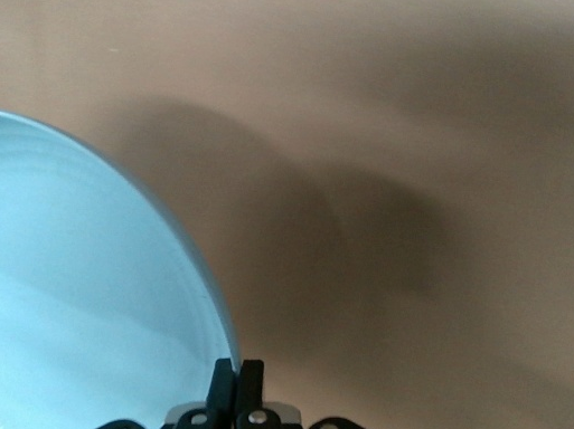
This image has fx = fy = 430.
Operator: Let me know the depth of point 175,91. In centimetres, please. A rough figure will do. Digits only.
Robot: 25
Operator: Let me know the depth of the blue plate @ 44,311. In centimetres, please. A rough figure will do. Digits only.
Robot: 19
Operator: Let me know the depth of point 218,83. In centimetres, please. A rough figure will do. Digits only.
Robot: 23
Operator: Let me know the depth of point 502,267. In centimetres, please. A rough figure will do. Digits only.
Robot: 19
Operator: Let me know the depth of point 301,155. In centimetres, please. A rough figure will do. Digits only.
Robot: 22
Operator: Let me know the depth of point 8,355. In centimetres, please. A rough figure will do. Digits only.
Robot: 20
